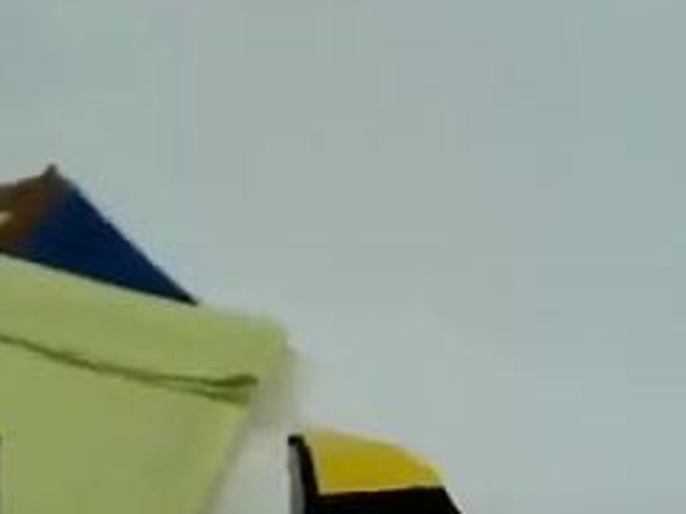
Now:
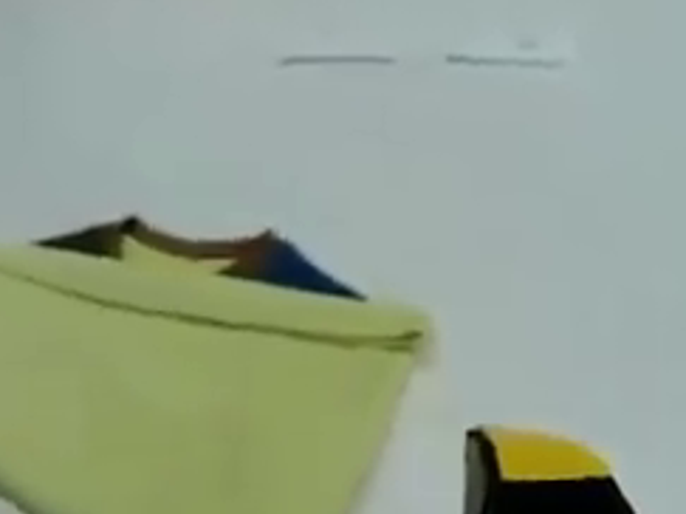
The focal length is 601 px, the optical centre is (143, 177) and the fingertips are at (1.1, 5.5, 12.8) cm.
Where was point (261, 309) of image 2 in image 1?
[6, 307]
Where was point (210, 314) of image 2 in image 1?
out of view
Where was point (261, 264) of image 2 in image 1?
[35, 220]
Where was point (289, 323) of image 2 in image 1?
[31, 333]
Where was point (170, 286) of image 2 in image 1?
out of view
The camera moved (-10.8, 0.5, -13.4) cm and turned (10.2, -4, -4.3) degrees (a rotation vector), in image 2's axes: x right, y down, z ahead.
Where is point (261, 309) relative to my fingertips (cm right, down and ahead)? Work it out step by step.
Match in image 1: (6, 307)
Lens distortion: small
Without the rotation = (6, 307) rotated by (-10.2, 4, 4.3) degrees = (30, 412)
Disparity in x = 30 - 261 = -231 px
Pixels from centre = 30 - 143 = -113 px
Depth = (focal length · move right - pixels from centre · move ahead) / disparity = (601 · (-10.8) - (-113) · (-13.4)) / (-231) = (-6490.8 - 1514.2) / (-231) = -8005 / (-231) = 34.7 cm
Right of the camera ≈ 7.0 cm
Down from the camera ≈ 7.8 cm
From the fingertips = (right, down, depth) - fingertips = (7.0, 7.8, 34.7) - (1.1, 5.5, 12.8) = (5.9, 2.3, 21.9) cm
If I closed now, would that point be between the fingertips? no
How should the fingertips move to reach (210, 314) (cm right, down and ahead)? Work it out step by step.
Match in image 1: out of view, so can't triangulate
Depth ≈ 35.7 cm
Right of the camera ≈ 4.1 cm
Down from the camera ≈ 8.3 cm
From the fingertips = (right, down, depth) - fingertips = (4.1, 8.3, 35.7) - (1.1, 5.5, 12.8) = (3.0, 2.8, 22.9) cm
If I closed now, would that point be between the fingertips? no
